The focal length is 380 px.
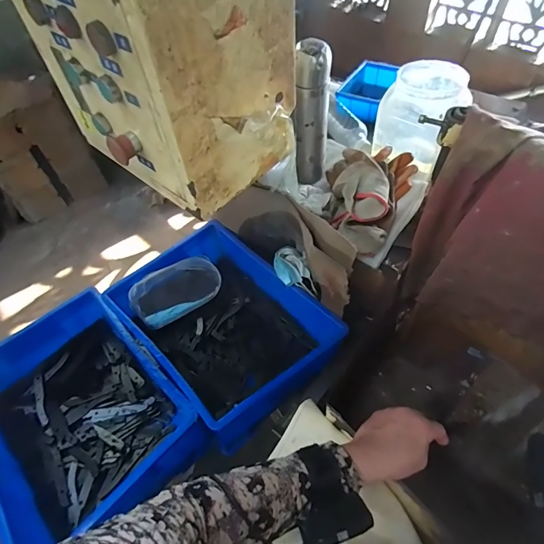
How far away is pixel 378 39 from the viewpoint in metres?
2.455

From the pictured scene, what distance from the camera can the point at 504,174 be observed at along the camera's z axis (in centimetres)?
46.3

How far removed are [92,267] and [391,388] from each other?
154.7 centimetres

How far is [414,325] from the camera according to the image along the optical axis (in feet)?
2.072

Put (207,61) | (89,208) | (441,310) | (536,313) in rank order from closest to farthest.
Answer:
(207,61), (536,313), (441,310), (89,208)

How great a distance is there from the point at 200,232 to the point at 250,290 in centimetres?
17.4

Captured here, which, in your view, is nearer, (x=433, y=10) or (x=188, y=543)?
(x=188, y=543)

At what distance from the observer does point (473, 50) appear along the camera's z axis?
2.059 metres

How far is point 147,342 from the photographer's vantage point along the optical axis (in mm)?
702

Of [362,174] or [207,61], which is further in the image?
[362,174]

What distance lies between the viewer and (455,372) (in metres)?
0.717

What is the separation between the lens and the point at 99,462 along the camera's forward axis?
66.9 cm

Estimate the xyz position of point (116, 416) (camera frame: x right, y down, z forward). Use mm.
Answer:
(-299, 277, 722)

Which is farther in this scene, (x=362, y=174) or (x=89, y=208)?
(x=89, y=208)

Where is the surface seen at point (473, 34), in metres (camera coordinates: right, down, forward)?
(1.094, -1.287, 2.046)

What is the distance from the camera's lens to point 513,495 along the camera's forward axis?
502 millimetres

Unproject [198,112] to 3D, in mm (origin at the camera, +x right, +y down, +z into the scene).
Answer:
(-80, -173, 408)

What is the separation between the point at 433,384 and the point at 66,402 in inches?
28.28

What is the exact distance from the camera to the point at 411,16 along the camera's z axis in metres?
2.242

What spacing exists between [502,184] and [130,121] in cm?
46.2

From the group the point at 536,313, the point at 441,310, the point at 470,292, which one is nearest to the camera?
the point at 536,313

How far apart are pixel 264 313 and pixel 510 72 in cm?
205.8

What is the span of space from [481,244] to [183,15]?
42.7 cm
